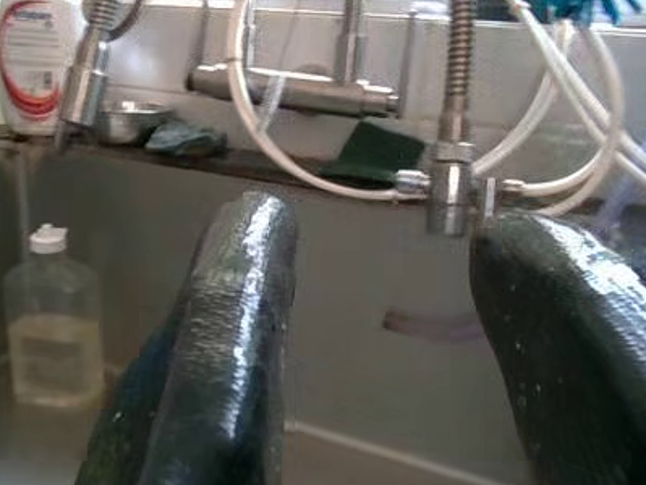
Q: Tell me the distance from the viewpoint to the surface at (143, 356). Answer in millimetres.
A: 64 mm
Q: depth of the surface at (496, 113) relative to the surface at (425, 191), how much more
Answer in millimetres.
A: 130 mm
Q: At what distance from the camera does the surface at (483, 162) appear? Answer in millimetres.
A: 471 mm
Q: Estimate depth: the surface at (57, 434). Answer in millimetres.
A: 536 mm
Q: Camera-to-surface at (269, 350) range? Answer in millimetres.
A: 66 mm
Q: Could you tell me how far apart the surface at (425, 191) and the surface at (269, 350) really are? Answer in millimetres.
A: 311 mm
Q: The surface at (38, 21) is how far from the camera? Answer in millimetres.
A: 563 mm
